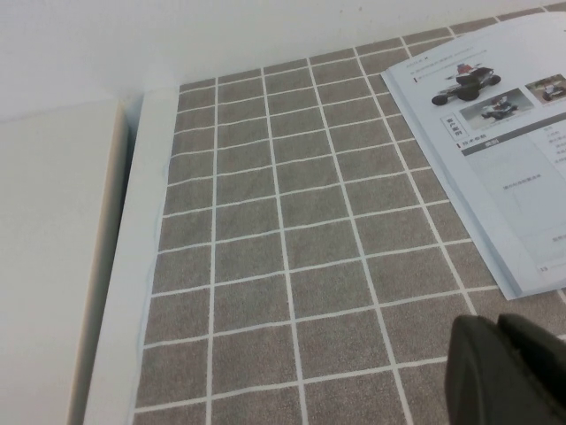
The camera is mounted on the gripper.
How much farther from the camera is pixel 21,411 than pixel 546,350 (m)? Digits only.
0.214
is the cloth at pixel 266,266 further away than 0.2 m from cam
yes
what depth is pixel 177,38 at
In m, please. Digits only.
0.534
How far away does pixel 539,258 sit from the point where this was shot (m)? Digits only.
0.310
Is distance camera to pixel 554,229 smaller than 0.19 m?
no
distance pixel 539,258 and the cloth at pixel 266,266
In m, please. Digits only.
0.164
Checking: how far is pixel 423,251 from my camera right now (m)? Digits only.
0.337
How far is pixel 254,16 from where the picture was taken (m)? Digits only.
0.529
